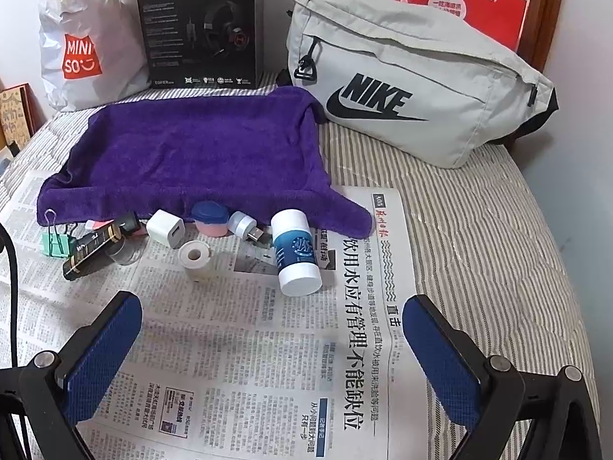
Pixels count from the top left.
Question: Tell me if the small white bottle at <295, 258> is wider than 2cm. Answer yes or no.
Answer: Yes

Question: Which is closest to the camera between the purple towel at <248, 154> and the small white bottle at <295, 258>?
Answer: The small white bottle

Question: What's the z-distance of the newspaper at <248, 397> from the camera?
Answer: Approx. 20.3cm

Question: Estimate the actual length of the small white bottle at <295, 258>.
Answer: Approx. 8.1cm

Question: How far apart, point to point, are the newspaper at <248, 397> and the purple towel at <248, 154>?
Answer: Approx. 28.8cm

